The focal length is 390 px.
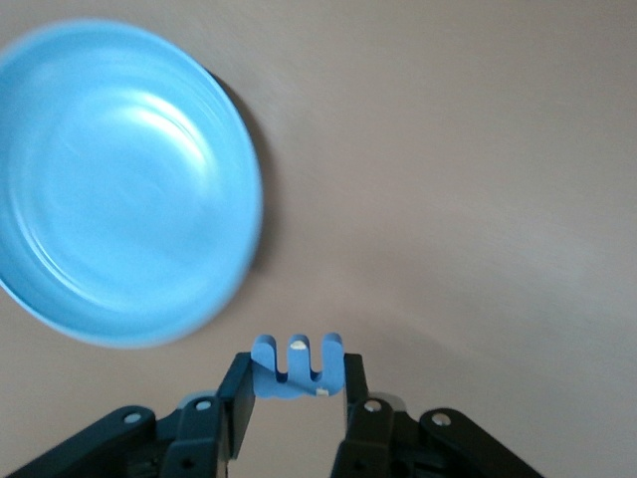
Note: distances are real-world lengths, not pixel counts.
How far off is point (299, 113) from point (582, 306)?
8.71 inches

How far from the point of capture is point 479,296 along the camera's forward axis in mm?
253

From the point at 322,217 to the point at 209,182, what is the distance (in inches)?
3.03

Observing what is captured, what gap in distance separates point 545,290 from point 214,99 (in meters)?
0.241

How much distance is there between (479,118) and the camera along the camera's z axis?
23.5cm

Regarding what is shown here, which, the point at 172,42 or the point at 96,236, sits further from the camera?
the point at 96,236

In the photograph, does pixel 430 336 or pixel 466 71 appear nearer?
pixel 466 71

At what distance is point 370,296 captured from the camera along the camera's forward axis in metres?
0.259

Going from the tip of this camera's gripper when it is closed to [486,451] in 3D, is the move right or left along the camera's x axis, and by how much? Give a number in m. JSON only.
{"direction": "right", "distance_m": 0.051}

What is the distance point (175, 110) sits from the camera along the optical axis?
244 mm

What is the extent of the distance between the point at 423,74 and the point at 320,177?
88 mm

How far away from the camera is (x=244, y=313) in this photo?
26.9cm

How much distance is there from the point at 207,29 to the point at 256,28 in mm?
31

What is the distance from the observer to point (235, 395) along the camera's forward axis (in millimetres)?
128

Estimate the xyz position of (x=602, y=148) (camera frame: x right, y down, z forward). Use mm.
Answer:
(170, -57, 231)

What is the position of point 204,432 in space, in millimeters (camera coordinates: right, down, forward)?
(-31, 49, 100)

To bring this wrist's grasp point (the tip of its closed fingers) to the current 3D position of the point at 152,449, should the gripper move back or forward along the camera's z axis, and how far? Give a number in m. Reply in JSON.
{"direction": "back", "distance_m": 0.059}

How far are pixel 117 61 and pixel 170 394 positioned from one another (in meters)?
0.231

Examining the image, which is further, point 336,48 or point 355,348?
point 355,348

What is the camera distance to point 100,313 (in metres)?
0.265

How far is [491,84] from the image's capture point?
0.231 meters

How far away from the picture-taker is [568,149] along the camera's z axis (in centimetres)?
23.3

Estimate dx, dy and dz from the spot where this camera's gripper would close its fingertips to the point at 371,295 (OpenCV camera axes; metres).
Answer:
(0.044, -0.027, 0.095)

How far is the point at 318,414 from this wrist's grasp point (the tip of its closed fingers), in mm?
130

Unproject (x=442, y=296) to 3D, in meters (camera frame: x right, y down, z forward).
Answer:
(0.080, 0.035, 0.255)
